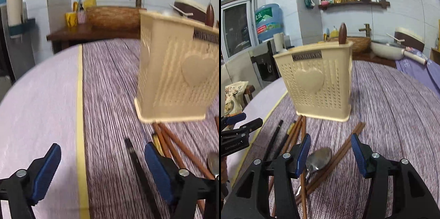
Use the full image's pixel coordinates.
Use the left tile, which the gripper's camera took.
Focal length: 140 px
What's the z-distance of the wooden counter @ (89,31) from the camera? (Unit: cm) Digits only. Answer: 71.7
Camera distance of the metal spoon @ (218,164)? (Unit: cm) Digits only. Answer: 14.6
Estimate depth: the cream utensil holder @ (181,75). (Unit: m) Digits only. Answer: 0.159
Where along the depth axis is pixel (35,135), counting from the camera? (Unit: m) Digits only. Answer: 0.192
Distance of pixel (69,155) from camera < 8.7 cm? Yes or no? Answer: No.
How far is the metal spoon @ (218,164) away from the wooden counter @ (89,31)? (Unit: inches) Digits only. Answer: 32.0
